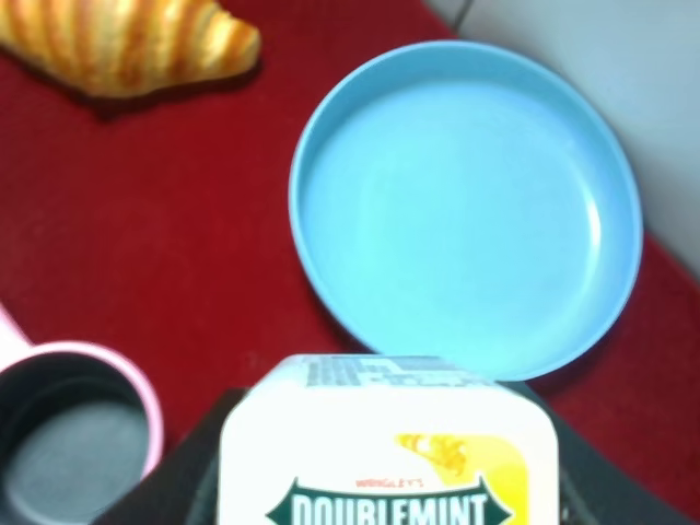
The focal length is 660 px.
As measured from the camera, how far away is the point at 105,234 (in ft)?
1.203

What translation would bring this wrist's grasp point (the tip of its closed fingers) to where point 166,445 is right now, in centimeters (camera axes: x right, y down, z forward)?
(-9.6, 6.2, 22.0)

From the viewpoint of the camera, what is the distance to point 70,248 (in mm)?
361

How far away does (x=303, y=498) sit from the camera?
3.06 inches

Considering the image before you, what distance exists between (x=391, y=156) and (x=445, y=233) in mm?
57

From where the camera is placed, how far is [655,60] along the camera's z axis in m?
0.370

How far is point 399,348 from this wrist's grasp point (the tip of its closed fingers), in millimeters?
251

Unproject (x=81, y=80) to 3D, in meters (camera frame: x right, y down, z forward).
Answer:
(-0.149, -0.101, 0.370)

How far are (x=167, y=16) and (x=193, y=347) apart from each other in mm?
179

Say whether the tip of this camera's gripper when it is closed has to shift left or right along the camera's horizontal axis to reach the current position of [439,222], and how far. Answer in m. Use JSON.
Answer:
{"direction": "right", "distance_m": 0.050}

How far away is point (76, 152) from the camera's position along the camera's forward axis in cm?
37.7

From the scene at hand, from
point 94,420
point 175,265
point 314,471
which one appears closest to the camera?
point 314,471

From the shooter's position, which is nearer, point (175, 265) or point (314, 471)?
point (314, 471)

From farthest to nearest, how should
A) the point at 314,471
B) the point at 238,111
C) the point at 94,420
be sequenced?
the point at 238,111, the point at 94,420, the point at 314,471

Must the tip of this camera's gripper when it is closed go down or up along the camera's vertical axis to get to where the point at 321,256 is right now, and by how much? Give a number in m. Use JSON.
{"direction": "up", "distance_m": 0.034}

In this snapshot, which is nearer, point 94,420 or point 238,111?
point 94,420

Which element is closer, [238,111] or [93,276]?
[93,276]

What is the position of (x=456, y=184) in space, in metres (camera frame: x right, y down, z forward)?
(0.064, -0.049, 0.410)

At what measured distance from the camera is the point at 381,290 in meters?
0.382

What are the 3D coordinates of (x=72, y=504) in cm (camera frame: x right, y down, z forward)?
(-13.4, 11.5, 32.2)

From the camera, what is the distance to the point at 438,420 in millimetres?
80

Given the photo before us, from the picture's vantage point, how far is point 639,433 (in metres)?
0.389

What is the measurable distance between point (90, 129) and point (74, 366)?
0.463 feet

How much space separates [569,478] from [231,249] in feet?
1.015

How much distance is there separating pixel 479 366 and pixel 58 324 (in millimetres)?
226

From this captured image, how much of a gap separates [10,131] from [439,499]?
0.371 meters

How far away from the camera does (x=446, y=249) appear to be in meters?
0.397
